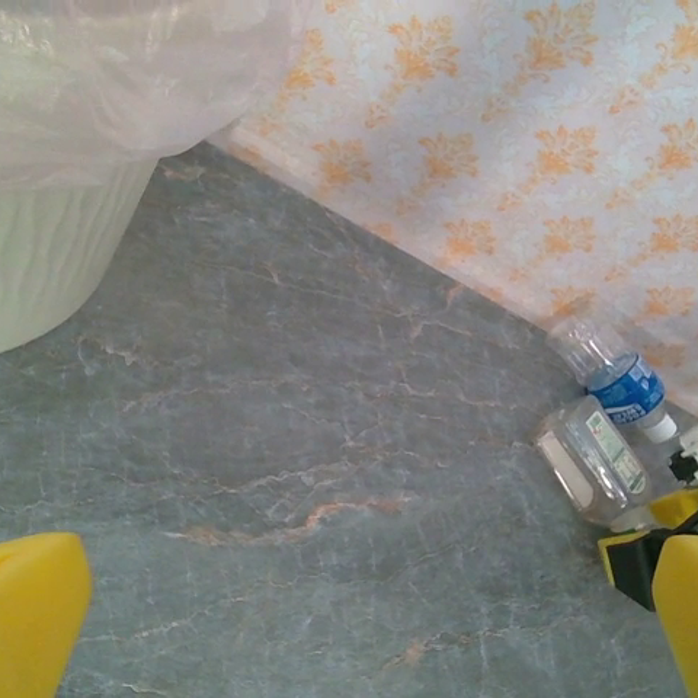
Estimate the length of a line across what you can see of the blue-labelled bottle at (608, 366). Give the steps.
Actual size ≈ 16.1 cm
Edges: (567, 317), (668, 438)
Apparent size = √((668 - 567)² + (438 - 317)²) = 158 px
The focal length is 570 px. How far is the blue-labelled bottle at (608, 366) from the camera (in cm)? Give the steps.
Depth = focal length · actual size / apparent size = 570 · 16.1 / 158 = 58.1 cm
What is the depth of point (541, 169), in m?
0.484
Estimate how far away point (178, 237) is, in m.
0.430
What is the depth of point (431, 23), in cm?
40.2
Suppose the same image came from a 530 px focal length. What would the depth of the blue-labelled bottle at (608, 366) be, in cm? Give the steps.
Depth = focal length · actual size / apparent size = 530 · 16.1 / 158 = 54.0 cm
